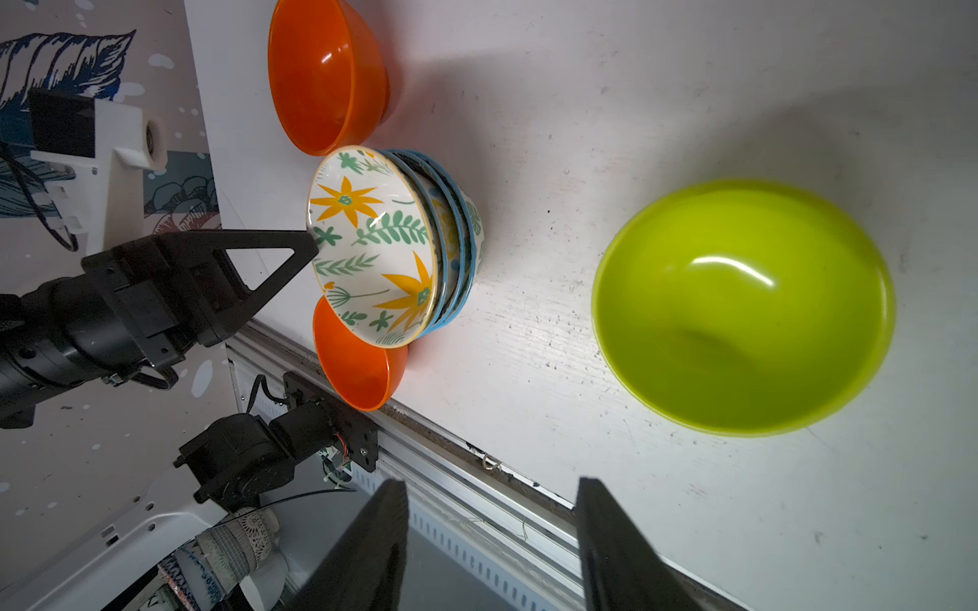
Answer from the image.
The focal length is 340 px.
Measured along the approach axis, the fingertips are short of the orange bowl at (327, 75) by 11.2 inches.
On the wrist cam picture, the orange bowl at (327, 75) is away from where the fingers aim, vertically, by 4.7 inches up.
Measured from the fingertips, the lime green bowl at (745, 306) is 6.8 inches away.
The side offset from the fingertips to the orange bowl at (327, 75) works out to 5.7 inches left.
